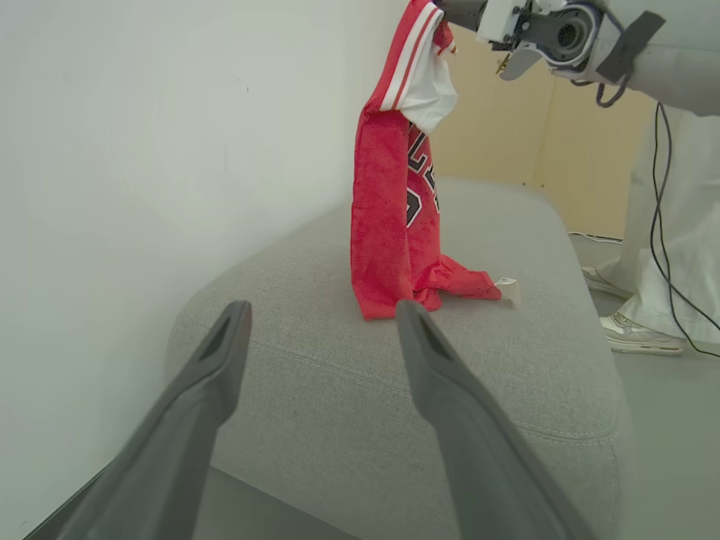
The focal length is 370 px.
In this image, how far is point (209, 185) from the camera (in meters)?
0.596

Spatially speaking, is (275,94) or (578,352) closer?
(578,352)

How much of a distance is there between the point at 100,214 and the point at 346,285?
326 millimetres

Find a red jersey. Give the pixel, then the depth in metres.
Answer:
(387, 226), 0.371 metres

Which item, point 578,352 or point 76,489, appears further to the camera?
point 76,489

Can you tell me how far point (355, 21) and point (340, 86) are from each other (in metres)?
0.169

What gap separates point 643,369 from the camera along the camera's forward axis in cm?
91.5

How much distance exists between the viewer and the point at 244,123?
0.628 m

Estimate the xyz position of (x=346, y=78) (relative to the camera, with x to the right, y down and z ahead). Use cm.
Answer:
(-3.5, -50.4, 94.6)

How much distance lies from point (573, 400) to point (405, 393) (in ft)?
0.481

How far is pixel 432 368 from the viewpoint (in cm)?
9.1

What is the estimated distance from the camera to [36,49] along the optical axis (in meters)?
0.314

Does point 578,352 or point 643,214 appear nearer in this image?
point 578,352

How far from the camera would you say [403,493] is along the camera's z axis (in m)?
0.354

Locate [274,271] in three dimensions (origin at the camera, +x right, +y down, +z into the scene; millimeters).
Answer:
(-120, 3, 509)

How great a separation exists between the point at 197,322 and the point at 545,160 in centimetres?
180.2

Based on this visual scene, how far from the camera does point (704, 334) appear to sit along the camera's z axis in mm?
893

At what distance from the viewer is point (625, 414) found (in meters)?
0.353
